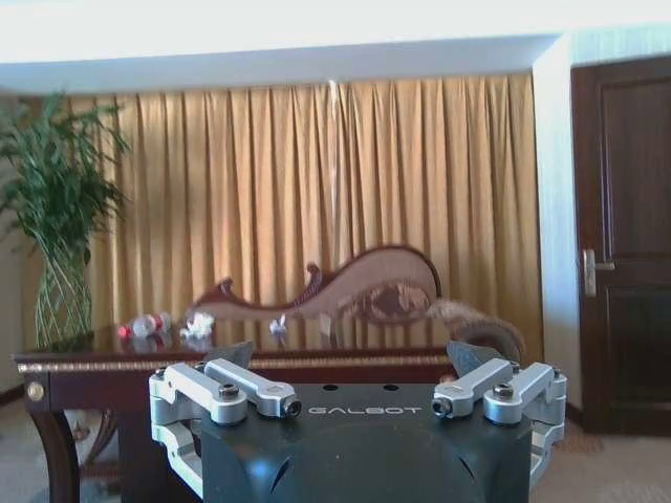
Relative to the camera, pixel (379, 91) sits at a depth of 321.6 cm.
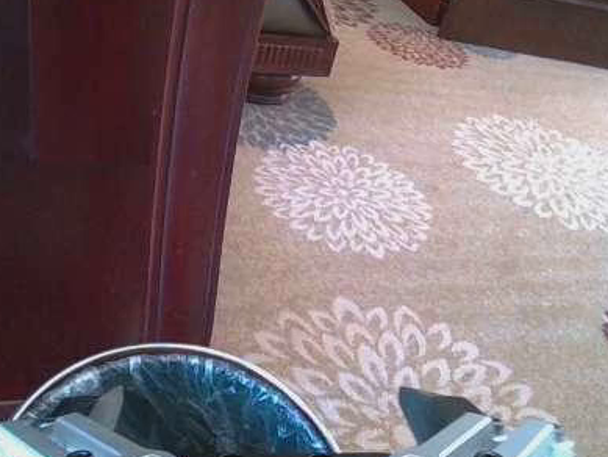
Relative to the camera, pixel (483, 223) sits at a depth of 115.3 cm.
